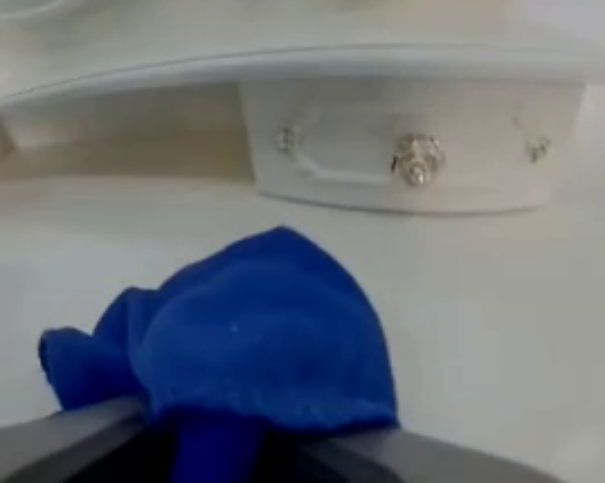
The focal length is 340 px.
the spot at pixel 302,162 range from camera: 0.181 m
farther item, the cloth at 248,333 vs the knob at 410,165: The knob
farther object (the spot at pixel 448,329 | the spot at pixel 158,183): The spot at pixel 158,183
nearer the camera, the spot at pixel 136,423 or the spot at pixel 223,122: The spot at pixel 136,423
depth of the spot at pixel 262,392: 0.086 m
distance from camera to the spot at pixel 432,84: 0.138 m
